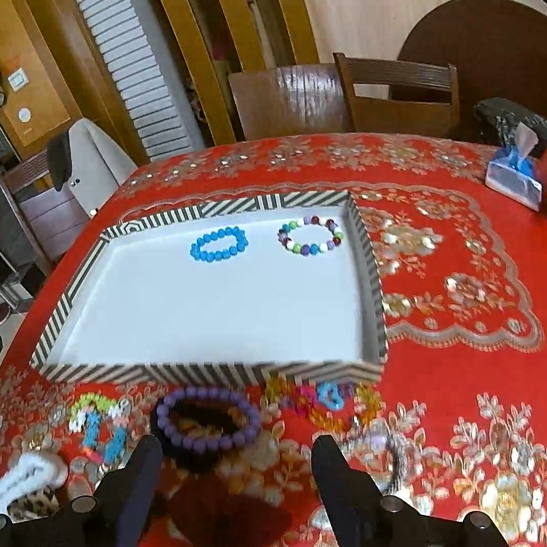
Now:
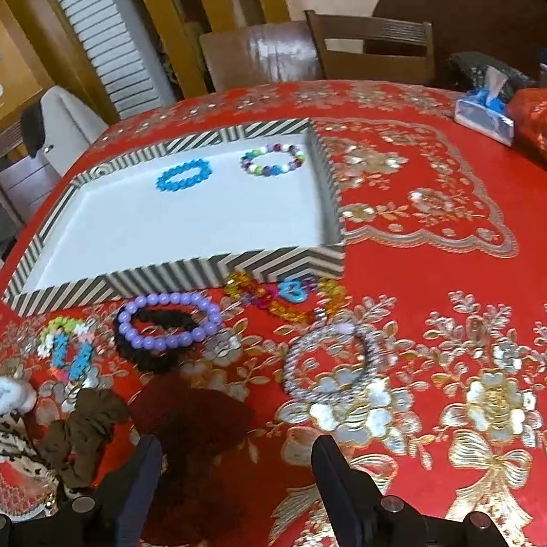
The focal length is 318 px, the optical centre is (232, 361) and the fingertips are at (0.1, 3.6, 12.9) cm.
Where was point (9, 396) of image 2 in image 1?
[42, 475]
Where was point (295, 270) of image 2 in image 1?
[335, 378]
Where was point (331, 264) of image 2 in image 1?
[371, 375]
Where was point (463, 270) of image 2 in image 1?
[491, 370]
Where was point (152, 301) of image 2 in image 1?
[190, 394]
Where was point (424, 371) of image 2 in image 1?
[446, 478]
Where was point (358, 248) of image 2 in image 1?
[394, 349]
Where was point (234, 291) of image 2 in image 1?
[274, 394]
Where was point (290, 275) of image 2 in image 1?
[329, 380]
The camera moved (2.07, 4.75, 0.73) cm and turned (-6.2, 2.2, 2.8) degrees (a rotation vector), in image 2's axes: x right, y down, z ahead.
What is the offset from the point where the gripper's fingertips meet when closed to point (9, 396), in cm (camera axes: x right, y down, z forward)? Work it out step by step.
Same point in image 1: (42, 475)
Lens distortion: too large to triangulate
Depth ~ 20.5 cm
Right of the camera ~ -17.6 cm
Down from the camera ~ 2.8 cm
Offset = (right, down, depth) - fingertips = (-17.6, 2.8, 20.5) - (0.1, 3.6, 12.9) = (-17.7, -0.8, 7.6) cm
If I closed now, would that point be between the fingertips? no
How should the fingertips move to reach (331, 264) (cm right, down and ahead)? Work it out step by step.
Same point in image 1: (371, 375)
Lens distortion: too large to triangulate
Depth ~ 20.1 cm
Right of the camera ~ 6.7 cm
Down from the camera ~ -6.6 cm
Offset = (right, down, depth) - fingertips = (6.7, -6.6, 20.1) - (0.1, 3.6, 12.9) = (6.6, -10.2, 7.2) cm
If I closed now, would that point be between the fingertips? no
